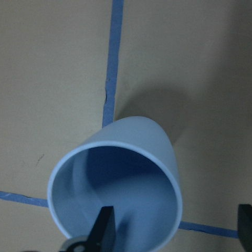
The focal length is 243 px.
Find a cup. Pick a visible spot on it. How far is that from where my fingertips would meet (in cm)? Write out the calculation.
Where the fingertips would meet: at (175, 214), depth: about 16.0 cm
Cup: at (139, 142), depth: about 14.5 cm
Ahead = object depth - fingertip depth = 14.5 - 16.0 = -1.5 cm
Right of the fingertips: about -2.2 cm
Down from the fingertips: about -4.8 cm
Total distance = sqrt(ahead^2 + right^2 + down^2) = sqrt((-1.5)^2 + (-2.2)^2 + (-4.8)^2) = 5.5 cm
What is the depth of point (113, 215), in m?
0.145
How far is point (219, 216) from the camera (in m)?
0.256
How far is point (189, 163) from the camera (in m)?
0.242
